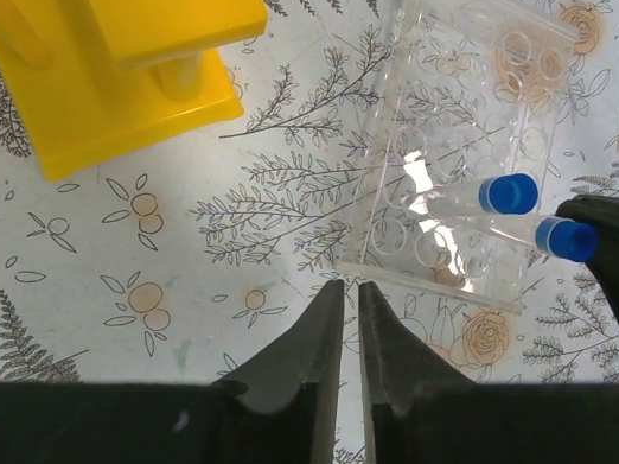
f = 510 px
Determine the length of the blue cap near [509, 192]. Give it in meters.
0.018 m
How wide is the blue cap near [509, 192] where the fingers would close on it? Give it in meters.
0.012 m
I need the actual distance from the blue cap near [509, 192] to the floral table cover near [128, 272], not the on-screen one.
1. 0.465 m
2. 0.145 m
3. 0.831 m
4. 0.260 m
2.
